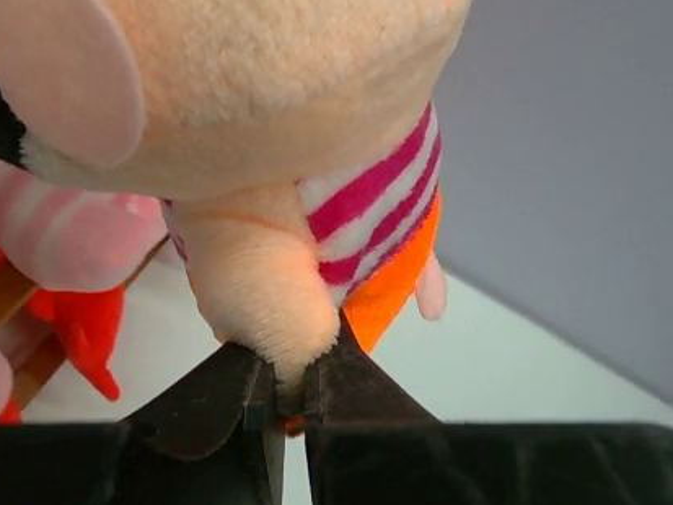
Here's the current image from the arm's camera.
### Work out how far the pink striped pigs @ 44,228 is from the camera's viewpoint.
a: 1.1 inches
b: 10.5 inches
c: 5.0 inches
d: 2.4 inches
b

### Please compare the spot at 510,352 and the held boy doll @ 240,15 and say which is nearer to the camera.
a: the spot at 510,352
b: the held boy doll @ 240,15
b

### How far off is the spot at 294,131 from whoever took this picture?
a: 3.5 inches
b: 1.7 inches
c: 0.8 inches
a

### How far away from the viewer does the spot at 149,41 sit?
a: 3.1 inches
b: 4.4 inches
a

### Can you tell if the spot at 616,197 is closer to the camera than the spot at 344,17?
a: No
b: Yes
a

